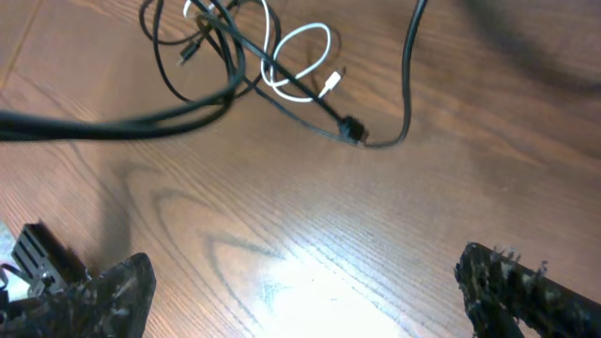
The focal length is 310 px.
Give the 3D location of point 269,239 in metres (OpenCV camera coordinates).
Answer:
(-0.030, 0.079, 0.335)

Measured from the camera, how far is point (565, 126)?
24.0 cm

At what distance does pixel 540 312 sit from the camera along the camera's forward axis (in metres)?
0.064

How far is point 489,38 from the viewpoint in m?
0.274

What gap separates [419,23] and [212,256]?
34.1 cm

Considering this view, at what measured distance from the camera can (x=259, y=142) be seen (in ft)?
1.186

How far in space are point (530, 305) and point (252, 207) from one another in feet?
0.995

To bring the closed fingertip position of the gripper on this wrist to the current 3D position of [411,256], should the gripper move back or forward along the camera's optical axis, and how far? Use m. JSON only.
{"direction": "forward", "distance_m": 0.177}

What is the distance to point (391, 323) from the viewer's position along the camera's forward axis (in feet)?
0.885

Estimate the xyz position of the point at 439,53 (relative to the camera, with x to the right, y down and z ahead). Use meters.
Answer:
(0.136, -0.110, 0.291)

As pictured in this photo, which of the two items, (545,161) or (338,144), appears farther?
(338,144)

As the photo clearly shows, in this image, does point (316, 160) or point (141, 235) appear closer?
point (316, 160)

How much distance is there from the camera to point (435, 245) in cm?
26.6

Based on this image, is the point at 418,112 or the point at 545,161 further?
the point at 418,112

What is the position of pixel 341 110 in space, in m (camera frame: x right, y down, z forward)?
(0.046, -0.061, 0.324)

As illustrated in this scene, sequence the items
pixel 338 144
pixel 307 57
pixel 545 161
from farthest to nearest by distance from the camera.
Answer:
pixel 307 57, pixel 338 144, pixel 545 161

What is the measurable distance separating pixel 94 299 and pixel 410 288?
259 millimetres

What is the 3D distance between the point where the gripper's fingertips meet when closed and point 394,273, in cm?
21.0

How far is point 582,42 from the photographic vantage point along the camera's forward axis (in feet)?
0.804

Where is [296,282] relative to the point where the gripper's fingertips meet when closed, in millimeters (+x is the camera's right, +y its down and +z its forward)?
(-1, 83, 219)

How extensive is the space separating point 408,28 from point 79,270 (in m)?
0.557

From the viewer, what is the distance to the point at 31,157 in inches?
22.84

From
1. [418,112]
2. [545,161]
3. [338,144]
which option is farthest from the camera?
[338,144]

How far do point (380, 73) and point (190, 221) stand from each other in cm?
28.6

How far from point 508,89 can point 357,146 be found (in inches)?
5.48

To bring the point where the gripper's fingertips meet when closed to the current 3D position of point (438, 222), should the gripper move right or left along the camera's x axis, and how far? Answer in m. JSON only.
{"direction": "right", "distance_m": 0.124}

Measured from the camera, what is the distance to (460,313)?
9.81 inches
